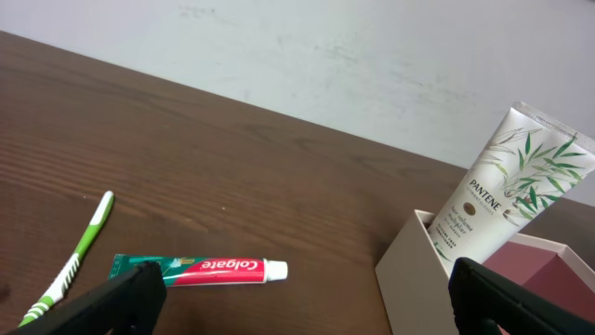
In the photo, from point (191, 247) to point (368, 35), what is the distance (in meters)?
0.455

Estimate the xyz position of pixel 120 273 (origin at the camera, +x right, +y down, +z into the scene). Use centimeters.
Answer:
(-14.3, 8.3, 23.9)

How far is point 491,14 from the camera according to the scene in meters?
0.509

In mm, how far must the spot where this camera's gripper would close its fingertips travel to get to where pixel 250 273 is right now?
180

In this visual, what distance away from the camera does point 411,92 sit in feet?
1.927

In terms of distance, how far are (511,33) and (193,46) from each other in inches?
22.32

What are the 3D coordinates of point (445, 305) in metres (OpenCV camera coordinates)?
(0.110, 0.103, 0.226)

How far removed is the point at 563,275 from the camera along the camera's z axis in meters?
0.322

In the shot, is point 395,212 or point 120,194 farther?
point 395,212

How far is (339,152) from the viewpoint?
0.553m

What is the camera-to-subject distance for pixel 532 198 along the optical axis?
8.01 inches

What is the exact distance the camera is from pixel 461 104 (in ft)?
1.963

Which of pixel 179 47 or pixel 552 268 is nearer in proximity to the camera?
pixel 552 268

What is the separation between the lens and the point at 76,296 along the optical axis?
0.222 meters

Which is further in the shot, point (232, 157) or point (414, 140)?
point (414, 140)

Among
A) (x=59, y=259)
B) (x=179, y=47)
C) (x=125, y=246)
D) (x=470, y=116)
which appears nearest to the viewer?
(x=59, y=259)

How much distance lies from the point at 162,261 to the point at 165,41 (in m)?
0.447

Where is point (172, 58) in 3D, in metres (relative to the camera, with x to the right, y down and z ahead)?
(-0.238, -0.206, 0.561)

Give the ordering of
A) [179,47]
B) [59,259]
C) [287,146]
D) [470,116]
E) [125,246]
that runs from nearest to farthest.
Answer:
1. [59,259]
2. [125,246]
3. [287,146]
4. [179,47]
5. [470,116]

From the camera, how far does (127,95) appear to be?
0.487m

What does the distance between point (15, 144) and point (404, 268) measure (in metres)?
0.430

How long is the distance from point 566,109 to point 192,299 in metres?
0.750

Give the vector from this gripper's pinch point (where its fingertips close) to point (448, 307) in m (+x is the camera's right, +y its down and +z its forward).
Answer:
(0.112, 0.070, 0.128)

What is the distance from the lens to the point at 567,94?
1.910 ft

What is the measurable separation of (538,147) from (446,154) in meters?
0.481

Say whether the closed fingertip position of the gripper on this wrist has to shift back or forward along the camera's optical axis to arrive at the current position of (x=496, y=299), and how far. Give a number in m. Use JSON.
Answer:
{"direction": "back", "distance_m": 0.023}

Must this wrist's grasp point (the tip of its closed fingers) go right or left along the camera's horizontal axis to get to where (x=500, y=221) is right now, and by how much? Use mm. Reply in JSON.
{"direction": "right", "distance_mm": 148}
